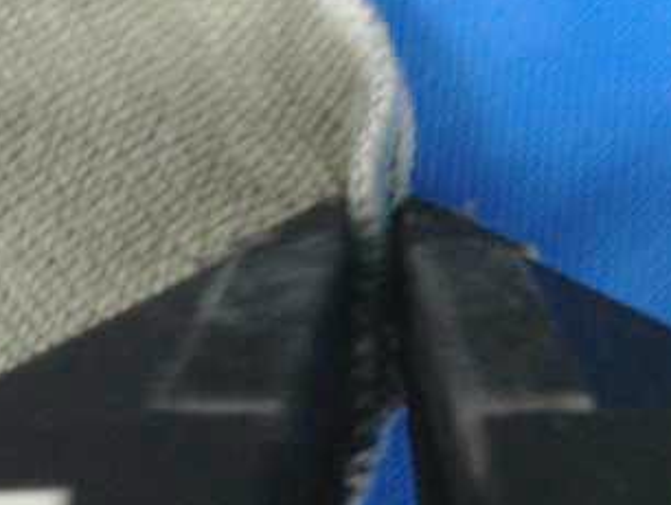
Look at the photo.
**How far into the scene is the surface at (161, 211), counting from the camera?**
18cm.

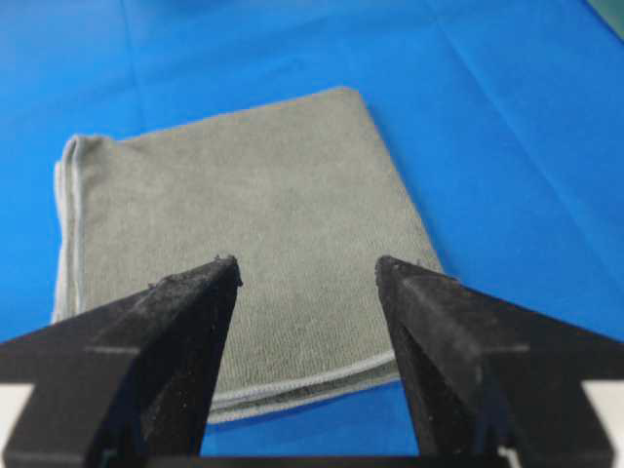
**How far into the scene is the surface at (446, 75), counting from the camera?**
51cm.

